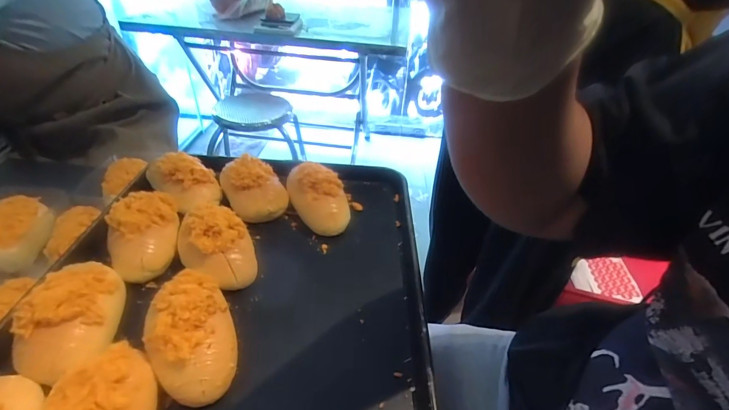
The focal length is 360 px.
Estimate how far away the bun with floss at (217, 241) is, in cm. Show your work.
Edges: (221, 205), (222, 289)
Real size ~ 9.8 cm
Apparent size = sqrt((222 - 221)**2 + (289 - 205)**2) = 84 px
Distance from the camera = focal length * real size / apparent size = 360 * 9.8 / 84 = 42.0 cm
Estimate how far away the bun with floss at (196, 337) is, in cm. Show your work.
Edges: (189, 268), (189, 406)
Real size ~ 12.9 cm
Apparent size = 406 - 268 = 138 px
Distance from the camera = focal length * real size / apparent size = 360 * 12.9 / 138 = 33.7 cm
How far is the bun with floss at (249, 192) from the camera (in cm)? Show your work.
Edges: (236, 158), (271, 220)
Real size ~ 10.5 cm
Apparent size = sqrt((271 - 236)**2 + (220 - 158)**2) = 71 px
Distance from the camera = focal length * real size / apparent size = 360 * 10.5 / 71 = 53.2 cm
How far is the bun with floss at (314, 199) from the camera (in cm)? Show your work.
Edges: (318, 163), (319, 235)
Real size ~ 10.2 cm
Apparent size = sqrt((319 - 318)**2 + (235 - 163)**2) = 72 px
Distance from the camera = focal length * real size / apparent size = 360 * 10.2 / 72 = 51.0 cm
